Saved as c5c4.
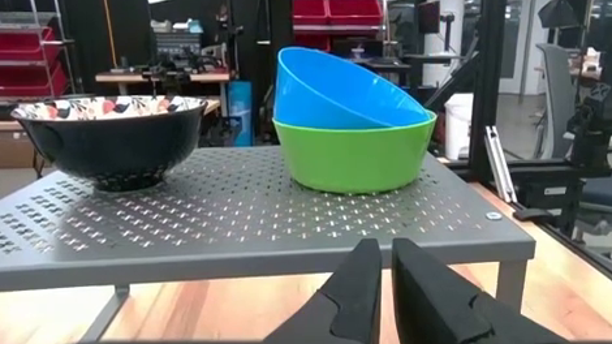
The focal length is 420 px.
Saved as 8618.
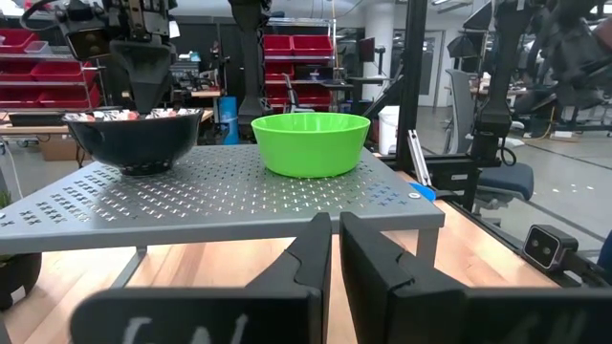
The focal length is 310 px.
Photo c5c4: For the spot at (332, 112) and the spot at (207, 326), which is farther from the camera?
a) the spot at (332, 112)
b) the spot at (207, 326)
b
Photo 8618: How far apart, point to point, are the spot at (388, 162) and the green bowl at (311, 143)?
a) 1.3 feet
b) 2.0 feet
b
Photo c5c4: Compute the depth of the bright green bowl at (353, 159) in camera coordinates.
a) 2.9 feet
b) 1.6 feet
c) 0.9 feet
c
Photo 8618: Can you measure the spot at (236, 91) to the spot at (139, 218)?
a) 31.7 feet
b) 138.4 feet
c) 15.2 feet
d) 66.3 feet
c
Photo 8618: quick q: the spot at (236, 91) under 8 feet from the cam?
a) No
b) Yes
a
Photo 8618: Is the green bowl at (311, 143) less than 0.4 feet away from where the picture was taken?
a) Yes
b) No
b
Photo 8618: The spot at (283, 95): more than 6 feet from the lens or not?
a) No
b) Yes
b
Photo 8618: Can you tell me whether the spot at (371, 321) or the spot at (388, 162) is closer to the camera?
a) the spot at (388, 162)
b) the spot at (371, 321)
b
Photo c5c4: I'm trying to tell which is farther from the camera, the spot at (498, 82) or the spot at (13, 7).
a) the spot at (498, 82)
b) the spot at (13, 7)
b
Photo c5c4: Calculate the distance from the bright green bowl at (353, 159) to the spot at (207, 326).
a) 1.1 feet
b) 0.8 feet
b
